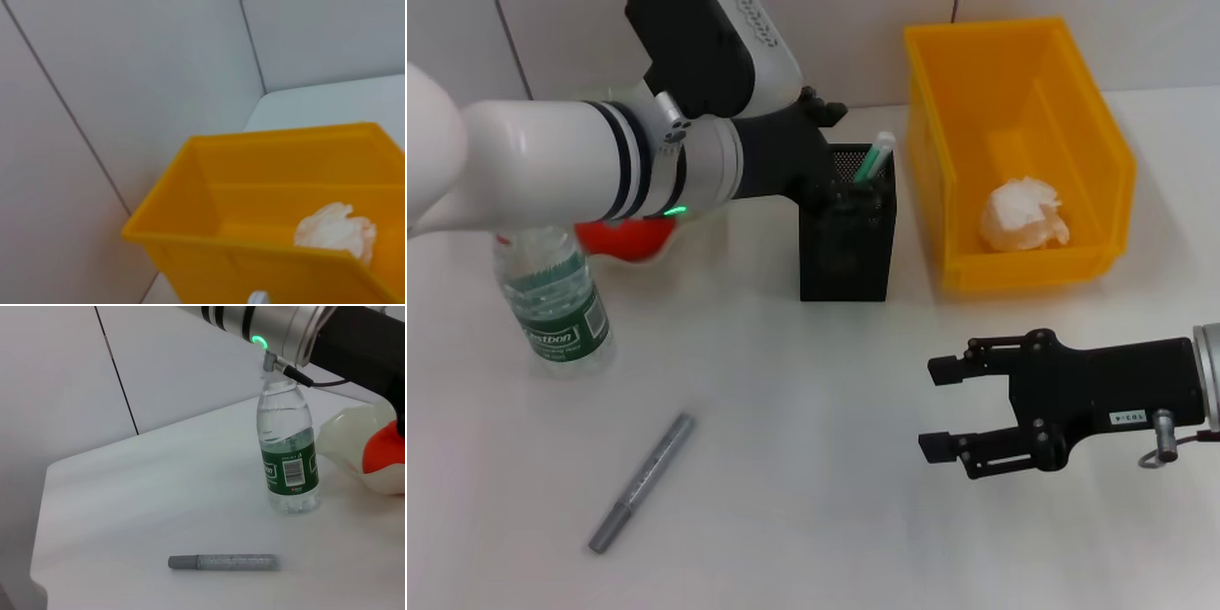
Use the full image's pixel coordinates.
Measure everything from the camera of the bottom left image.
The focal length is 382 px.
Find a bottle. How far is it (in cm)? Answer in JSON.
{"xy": [288, 458], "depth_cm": 40.7}
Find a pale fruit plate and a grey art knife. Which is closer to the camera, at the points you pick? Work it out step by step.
Pale fruit plate: pixel (345, 443), depth ~ 51.8 cm
Grey art knife: pixel (222, 562), depth ~ 37.9 cm
Compare the depths: 37.9 < 51.8
Answer: grey art knife
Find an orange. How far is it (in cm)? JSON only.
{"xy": [383, 455], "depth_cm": 42.9}
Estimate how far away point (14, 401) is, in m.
0.751
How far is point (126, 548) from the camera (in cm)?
45.9
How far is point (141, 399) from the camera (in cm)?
83.5
